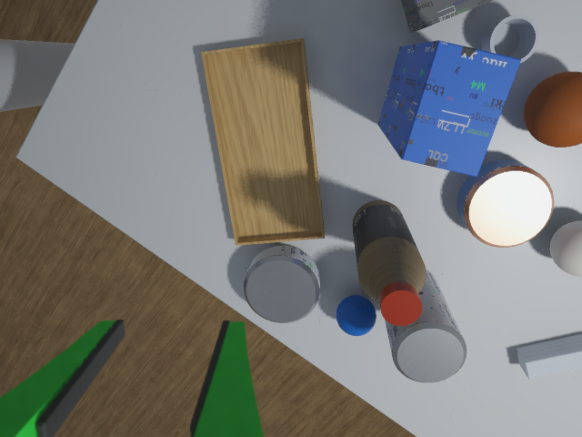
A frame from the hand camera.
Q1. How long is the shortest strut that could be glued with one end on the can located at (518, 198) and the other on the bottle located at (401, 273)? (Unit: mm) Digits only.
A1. 56

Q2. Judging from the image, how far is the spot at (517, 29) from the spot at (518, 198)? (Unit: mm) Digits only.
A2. 156

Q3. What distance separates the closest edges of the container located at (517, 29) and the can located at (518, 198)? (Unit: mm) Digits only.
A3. 92

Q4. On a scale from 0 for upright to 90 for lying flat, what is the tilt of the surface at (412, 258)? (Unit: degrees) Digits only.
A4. 23

